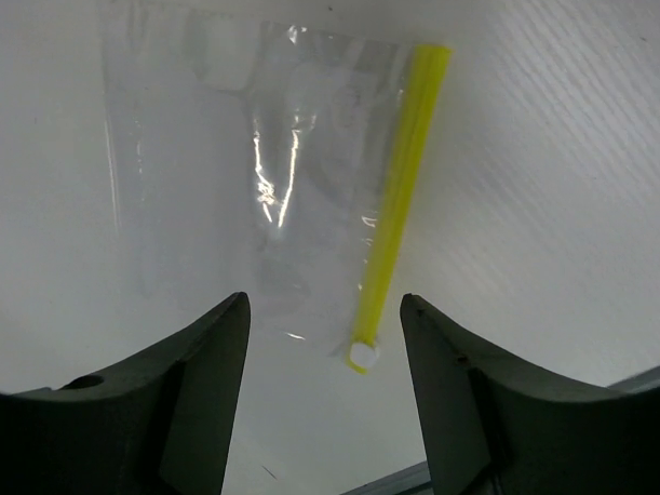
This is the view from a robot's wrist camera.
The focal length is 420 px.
Which of the spot at <69, 61> or the spot at <617, 262> is the shorter distance from the camera? Answer in a sentence.
Answer: The spot at <617, 262> is closer.
Tell me the distance between the spot at <499, 11> and the spot at <499, 268>. Tell me briefly.
Answer: Around 104 mm.
the depth at the spot at <122, 92>? Answer in a sentence.
Answer: Its depth is about 203 mm.
Which is nearer to us in this shot, the spot at <499, 268> or the spot at <499, 11>? Answer in a sentence.
Answer: I'd say the spot at <499, 11>.
Which of the spot at <315, 334> and the spot at <496, 136> is the camera farther from? Answer in a sentence.
Answer: The spot at <315, 334> is the more distant one.
Taking depth into account, what's the distance between the spot at <69, 61> and the spot at <122, 92>? Tell me briefly.
Answer: Close to 30 mm.
